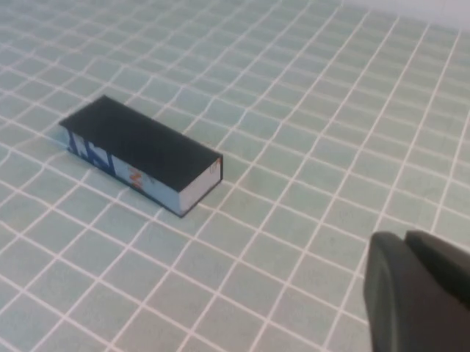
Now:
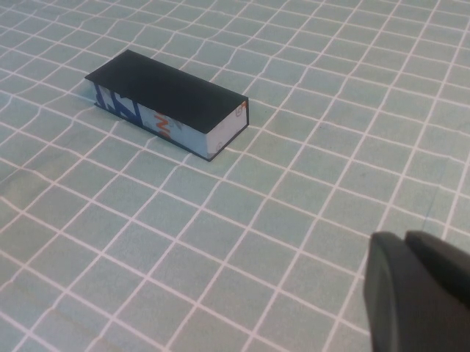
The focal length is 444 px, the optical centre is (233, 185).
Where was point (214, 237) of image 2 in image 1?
[182, 302]
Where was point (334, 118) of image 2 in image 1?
[306, 177]
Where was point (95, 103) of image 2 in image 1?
[68, 147]
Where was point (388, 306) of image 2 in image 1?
on the gripper
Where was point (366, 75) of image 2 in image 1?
[338, 134]
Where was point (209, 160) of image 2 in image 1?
[181, 216]
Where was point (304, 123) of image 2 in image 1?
[276, 181]
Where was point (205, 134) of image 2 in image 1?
[178, 192]
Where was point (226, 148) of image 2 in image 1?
[199, 204]
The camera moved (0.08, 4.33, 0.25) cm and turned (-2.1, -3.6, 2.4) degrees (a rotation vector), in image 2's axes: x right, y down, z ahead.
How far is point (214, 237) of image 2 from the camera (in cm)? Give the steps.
In image 1: (182, 302)
Lens distortion: small
Corrected for the turn = (182, 302) rotated by (2.1, 3.6, -2.4) degrees = (215, 286)
Parallax in y = 286 - 237 = 49 px
Pixels from centre = 286 - 185 = 101 px
Depth = (focal length * move down - pixels from centre * move ahead) / parallax = (444 * 4.33 - 101 * 0.25) / 49 = (1922.52 - 25.25) / 49 = 1897.27 / 49 = 38.7 cm
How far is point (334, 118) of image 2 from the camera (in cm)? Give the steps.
In image 1: (306, 177)
Lens distortion: small
Corrected for the turn = (306, 177) rotated by (2.1, 3.6, -2.4) degrees = (334, 157)
Parallax in y = 157 - 118 = 39 px
Pixels from centre = 157 - 185 = -28 px
Depth = (focal length * move down - pixels from centre * move ahead) / parallax = (444 * 4.33 - (-28) * 0.25) / 39 = (1922.52 - (-7)) / 39 = 1929.52 / 39 = 49.5 cm
